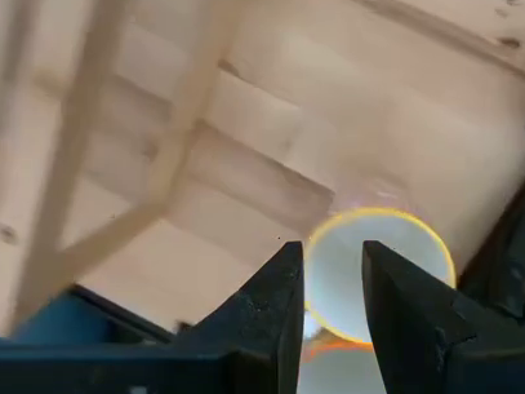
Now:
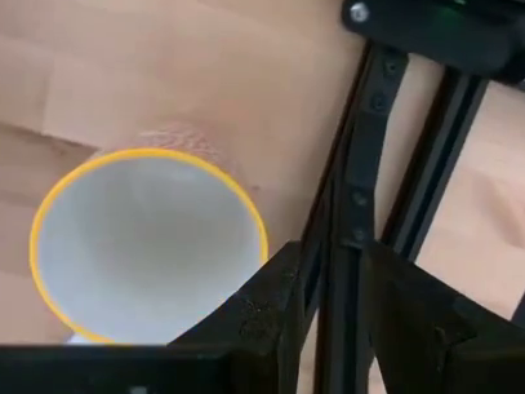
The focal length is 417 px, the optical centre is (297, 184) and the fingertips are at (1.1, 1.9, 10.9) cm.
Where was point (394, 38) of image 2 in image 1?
out of view
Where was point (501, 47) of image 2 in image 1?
out of view
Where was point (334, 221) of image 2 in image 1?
[491, 286]
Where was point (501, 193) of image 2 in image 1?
out of view
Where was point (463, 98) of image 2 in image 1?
out of view
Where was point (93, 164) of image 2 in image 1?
[353, 215]
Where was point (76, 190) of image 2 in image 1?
[340, 233]
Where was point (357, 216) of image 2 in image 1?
[512, 287]
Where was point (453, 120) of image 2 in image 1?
out of view
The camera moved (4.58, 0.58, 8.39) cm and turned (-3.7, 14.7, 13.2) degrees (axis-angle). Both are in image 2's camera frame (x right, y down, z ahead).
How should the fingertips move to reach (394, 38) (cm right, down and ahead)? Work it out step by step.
Match in image 1: out of view, so can't triangulate
Depth ≈ 22.8 cm
Right of the camera = (x − centre x) × depth / focal length = (394 − 297) × 22.8 / 417 = 5.3 cm
Down from the camera = (y − centre y) × depth / focal length = (38 − 184) × 22.8 / 417 = -8.0 cm
Offset = (right, down, depth) − fingertips = (5.3, -8.0, 22.8) − (1.1, 1.9, 10.9) = (4.2, -9.9, 11.9) cm
Is that point where the fingertips would close? no
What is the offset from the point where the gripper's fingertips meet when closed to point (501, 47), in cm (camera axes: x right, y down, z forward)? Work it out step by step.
Match in image 1: out of view, so can't triangulate
Depth ≈ 23.9 cm
Right of the camera = (x − centre x) × depth / focal length = (501 − 297) × 23.9 / 417 = 11.7 cm
Down from the camera = (y − centre y) × depth / focal length = (47 − 184) × 23.9 / 417 = -7.9 cm
Offset = (right, down, depth) − fingertips = (11.7, -7.9, 23.9) − (1.1, 1.9, 10.9) = (10.6, -9.8, 13.0) cm
Is that point where the fingertips would close? no
